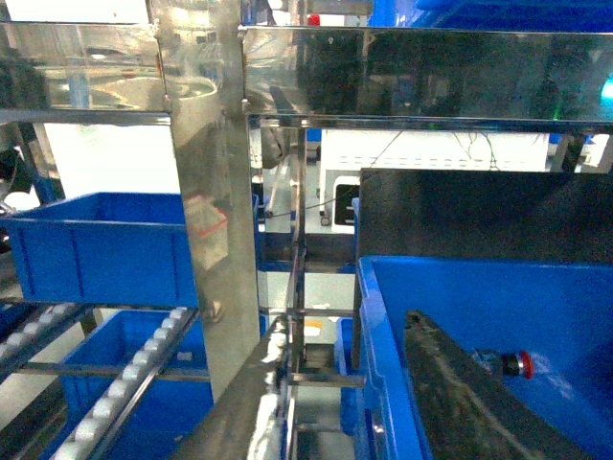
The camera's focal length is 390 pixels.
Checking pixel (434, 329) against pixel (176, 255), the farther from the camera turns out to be pixel (176, 255).
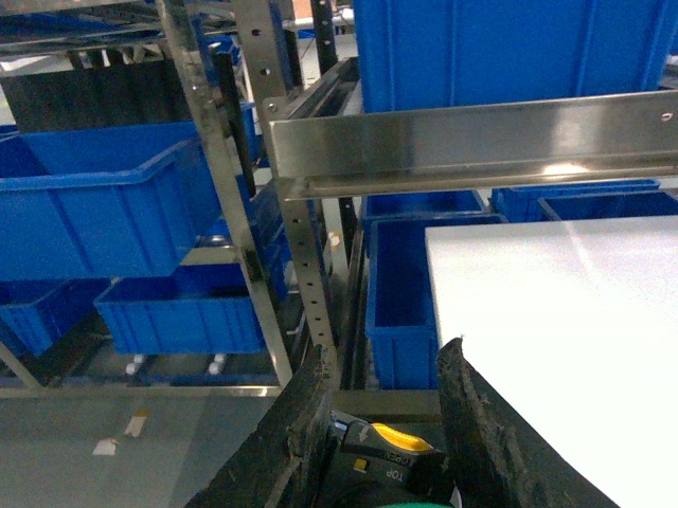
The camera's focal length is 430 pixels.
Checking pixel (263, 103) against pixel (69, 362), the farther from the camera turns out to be pixel (69, 362).
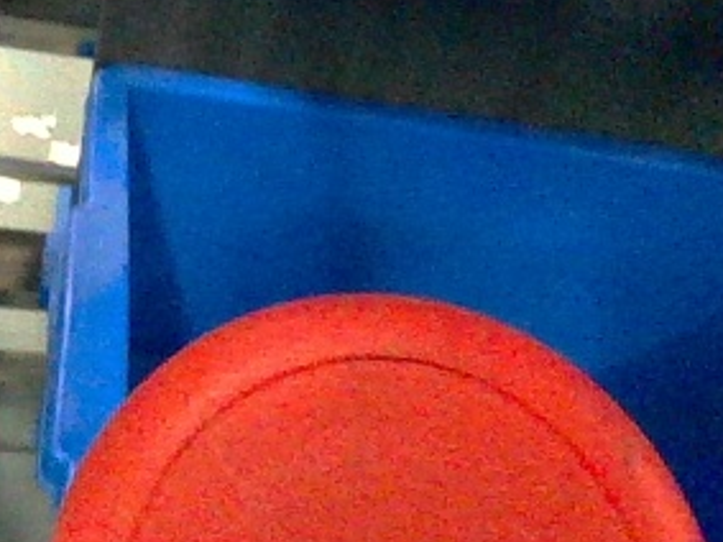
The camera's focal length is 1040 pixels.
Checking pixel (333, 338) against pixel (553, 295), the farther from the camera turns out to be pixel (553, 295).
